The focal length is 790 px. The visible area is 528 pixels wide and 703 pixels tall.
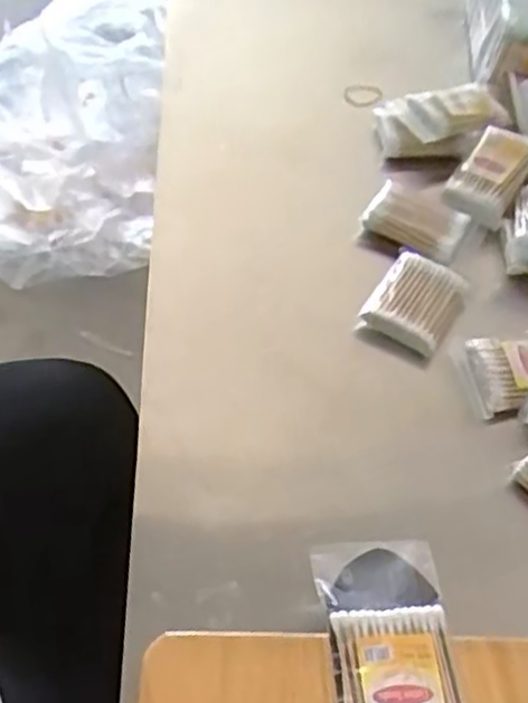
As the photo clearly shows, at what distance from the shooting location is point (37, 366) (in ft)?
1.632

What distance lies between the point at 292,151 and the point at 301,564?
1.835ft

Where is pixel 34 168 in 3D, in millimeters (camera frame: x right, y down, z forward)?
(-375, -298, 1305)

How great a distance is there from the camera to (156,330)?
0.573m

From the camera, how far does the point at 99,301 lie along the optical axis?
112.0 centimetres

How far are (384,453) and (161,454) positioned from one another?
148mm

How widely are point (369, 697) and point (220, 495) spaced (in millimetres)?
158

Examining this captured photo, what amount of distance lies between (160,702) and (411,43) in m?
0.753

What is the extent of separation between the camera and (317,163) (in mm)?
909

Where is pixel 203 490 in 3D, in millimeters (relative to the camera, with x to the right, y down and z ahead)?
(-38, 86, 482)

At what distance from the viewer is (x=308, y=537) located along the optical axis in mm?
479

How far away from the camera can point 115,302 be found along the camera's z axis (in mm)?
1100

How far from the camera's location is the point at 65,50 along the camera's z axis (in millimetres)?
1041

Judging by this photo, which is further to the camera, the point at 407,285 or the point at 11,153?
the point at 11,153

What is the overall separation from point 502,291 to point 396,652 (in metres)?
0.351

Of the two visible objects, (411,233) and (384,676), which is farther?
(411,233)

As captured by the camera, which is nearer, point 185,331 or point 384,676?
point 384,676

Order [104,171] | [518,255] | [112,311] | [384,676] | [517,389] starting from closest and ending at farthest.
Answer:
[384,676] → [517,389] → [518,255] → [112,311] → [104,171]

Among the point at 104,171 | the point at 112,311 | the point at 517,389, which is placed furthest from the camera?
the point at 104,171

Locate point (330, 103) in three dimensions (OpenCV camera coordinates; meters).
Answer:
(0.075, -0.277, 0.897)

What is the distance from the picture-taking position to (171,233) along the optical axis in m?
0.661

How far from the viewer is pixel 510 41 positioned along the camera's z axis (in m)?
0.733

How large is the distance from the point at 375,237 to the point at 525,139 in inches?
6.05
